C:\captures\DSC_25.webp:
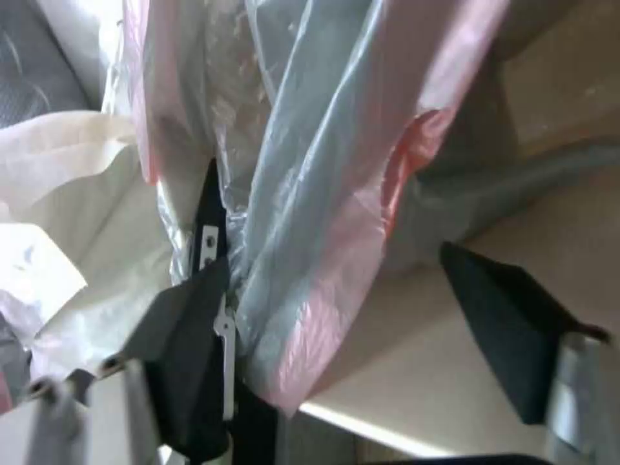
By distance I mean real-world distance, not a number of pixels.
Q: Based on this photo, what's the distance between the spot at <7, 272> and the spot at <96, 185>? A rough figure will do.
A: about 103 mm
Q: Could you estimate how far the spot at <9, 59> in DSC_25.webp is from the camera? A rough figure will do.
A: about 452 mm
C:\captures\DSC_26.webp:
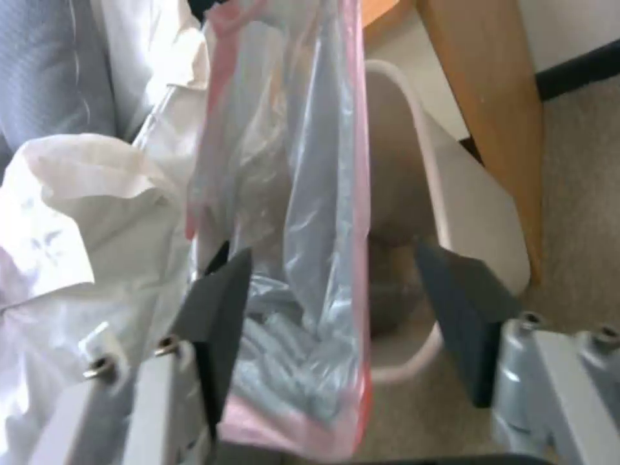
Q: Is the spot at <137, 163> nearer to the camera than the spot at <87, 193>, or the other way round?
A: the spot at <87, 193>
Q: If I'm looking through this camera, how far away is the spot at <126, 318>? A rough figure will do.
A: about 434 mm
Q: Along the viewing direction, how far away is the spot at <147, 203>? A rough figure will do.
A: about 437 mm
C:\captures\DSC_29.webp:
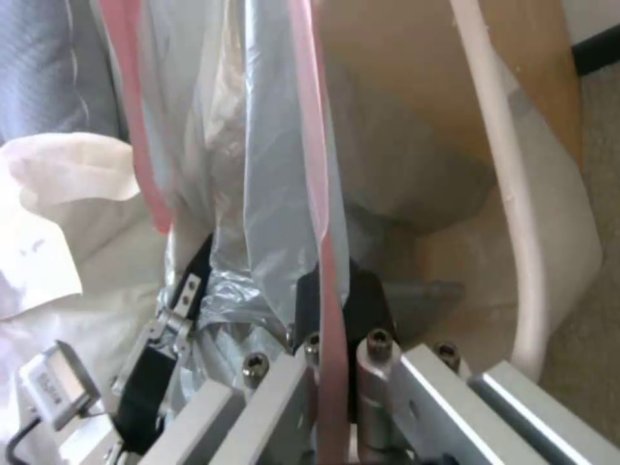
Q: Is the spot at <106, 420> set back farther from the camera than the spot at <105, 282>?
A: no
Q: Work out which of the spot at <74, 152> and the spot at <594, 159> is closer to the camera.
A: the spot at <74, 152>
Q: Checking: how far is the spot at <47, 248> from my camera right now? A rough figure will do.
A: about 320 mm
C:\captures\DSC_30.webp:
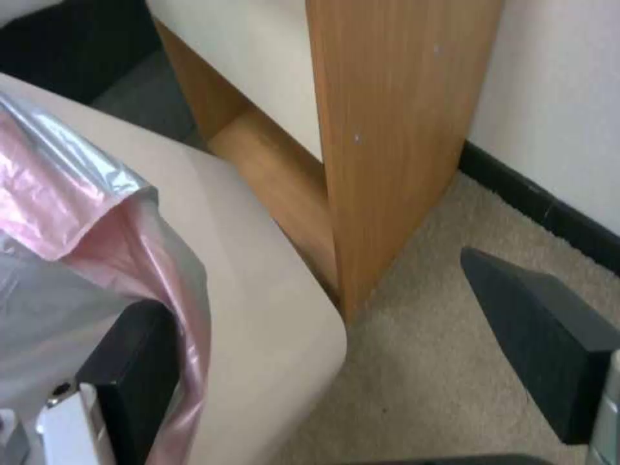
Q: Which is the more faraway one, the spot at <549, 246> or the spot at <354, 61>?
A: the spot at <549, 246>
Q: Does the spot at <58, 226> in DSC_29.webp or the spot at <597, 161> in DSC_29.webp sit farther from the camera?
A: the spot at <597, 161> in DSC_29.webp
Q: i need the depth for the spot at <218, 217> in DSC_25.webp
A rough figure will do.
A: about 182 mm
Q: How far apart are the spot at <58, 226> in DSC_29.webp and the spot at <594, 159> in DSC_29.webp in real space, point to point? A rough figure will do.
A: about 746 mm
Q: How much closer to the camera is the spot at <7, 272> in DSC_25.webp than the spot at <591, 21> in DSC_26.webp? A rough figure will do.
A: 237 mm
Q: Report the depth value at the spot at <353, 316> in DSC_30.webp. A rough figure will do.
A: about 513 mm
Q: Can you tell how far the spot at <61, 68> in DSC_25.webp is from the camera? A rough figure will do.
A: about 516 mm
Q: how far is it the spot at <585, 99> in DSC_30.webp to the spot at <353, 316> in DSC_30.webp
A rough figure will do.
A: about 381 mm
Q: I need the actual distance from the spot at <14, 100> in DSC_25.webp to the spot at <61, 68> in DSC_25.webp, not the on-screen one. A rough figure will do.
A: about 89 mm
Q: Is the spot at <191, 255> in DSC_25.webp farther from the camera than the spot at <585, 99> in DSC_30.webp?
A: no
